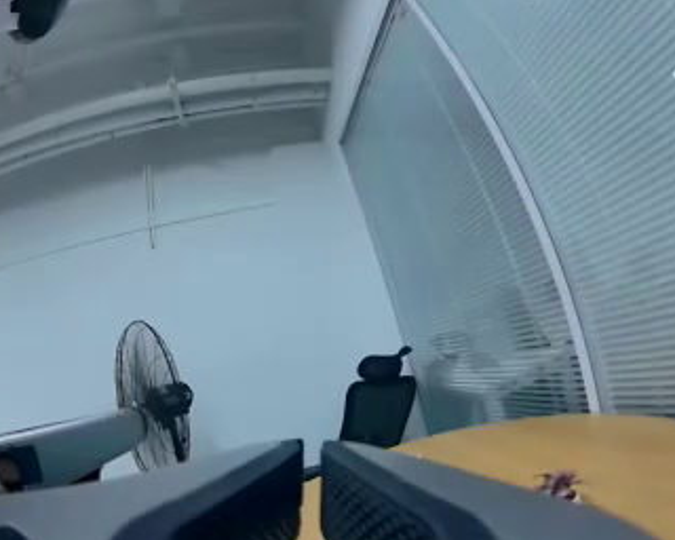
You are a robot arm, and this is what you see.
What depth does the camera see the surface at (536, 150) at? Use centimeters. 76.9 cm
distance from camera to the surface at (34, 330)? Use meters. 1.555 m
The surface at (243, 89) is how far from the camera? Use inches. 73.2 in
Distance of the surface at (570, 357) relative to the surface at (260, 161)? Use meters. 2.160 m
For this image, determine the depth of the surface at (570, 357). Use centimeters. 76.5 cm
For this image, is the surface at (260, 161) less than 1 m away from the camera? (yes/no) no
